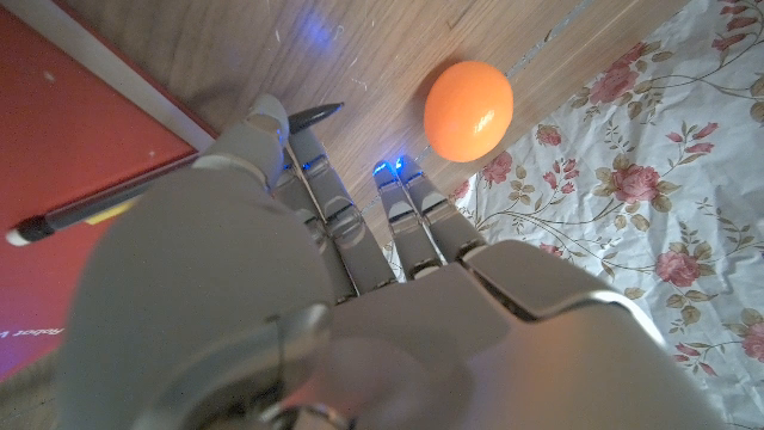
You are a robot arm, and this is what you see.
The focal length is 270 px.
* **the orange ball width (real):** 7.0 centimetres
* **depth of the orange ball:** 20.8 centimetres
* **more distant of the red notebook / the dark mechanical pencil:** The dark mechanical pencil
